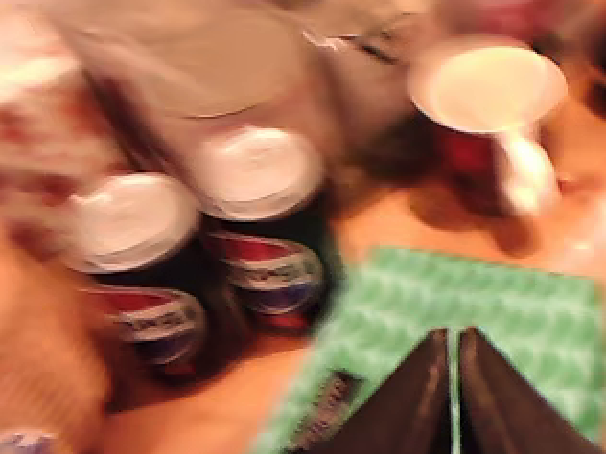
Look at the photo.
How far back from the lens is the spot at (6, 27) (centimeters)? 57.7
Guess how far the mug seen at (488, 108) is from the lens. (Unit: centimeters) 49.7
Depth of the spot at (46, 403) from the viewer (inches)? 17.1
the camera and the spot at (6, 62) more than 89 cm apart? No.
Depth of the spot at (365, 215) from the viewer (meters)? 0.568
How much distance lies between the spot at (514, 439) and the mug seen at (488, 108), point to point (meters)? 0.420
